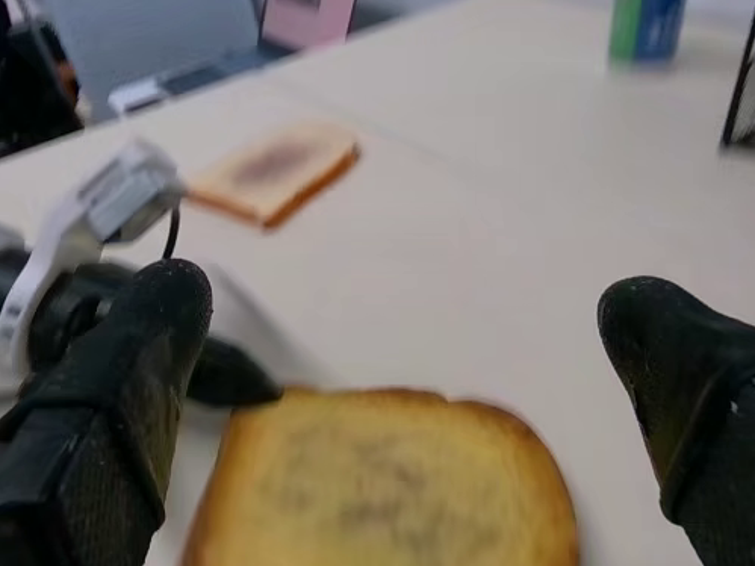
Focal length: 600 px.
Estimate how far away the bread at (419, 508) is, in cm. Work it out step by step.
True size ≈ 13.6 cm
Edge pixels: (200, 508), (572, 508)
Apparent size = 572 − 200 = 372 px
Distance from the camera = focal length × true size / apparent size = 600 × 13.6 / 372 = 21.9 cm
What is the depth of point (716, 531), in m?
0.072
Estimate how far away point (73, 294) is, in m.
0.244
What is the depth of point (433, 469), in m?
0.227
